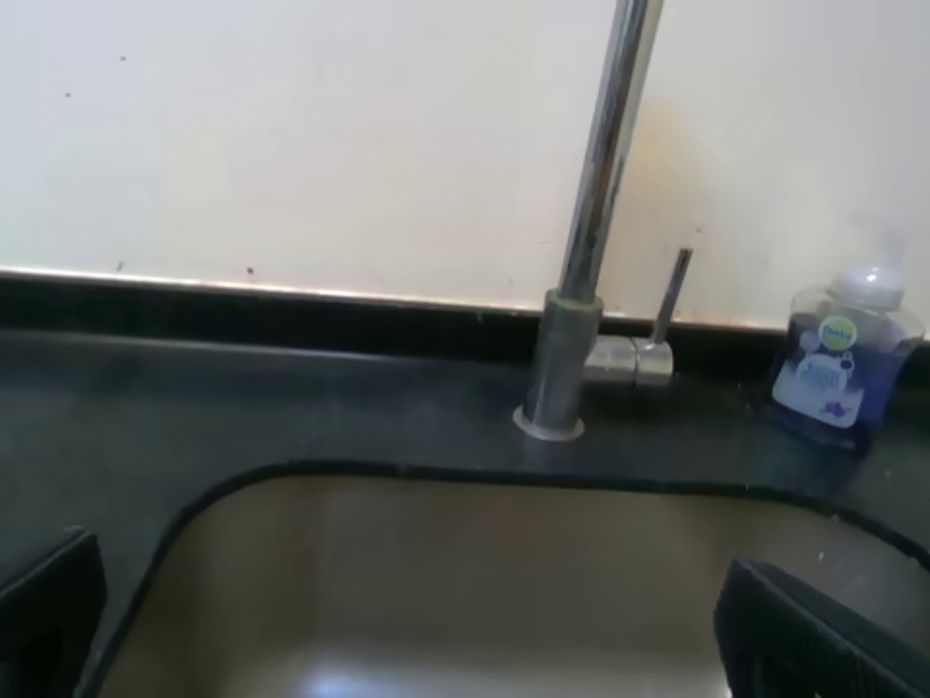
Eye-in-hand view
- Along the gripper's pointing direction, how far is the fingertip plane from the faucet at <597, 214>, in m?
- The faucet at <597, 214>: 0.290 meters.
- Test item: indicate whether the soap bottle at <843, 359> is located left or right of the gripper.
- Easy: right.
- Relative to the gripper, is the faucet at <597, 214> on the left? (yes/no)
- No
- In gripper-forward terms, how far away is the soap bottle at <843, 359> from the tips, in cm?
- Close to 31.1 centimeters.
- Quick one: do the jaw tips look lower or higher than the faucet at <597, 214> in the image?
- In the image, the jaw tips appear lower than the faucet at <597, 214>.
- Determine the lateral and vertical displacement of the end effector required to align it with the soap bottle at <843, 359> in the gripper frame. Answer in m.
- Move the gripper 0.289 meters to the right and 0.129 meters down.
